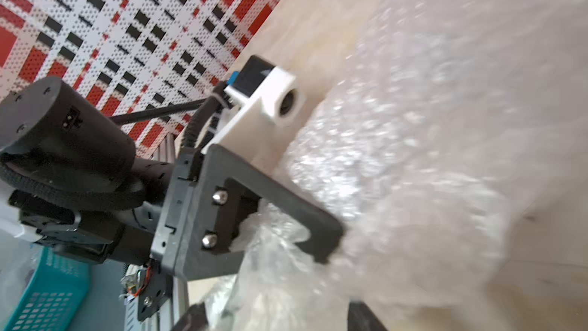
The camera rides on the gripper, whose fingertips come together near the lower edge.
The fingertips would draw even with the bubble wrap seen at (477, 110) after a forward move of 3.4 cm.
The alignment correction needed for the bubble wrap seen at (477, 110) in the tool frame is 7.7 cm right and 6.8 cm up.
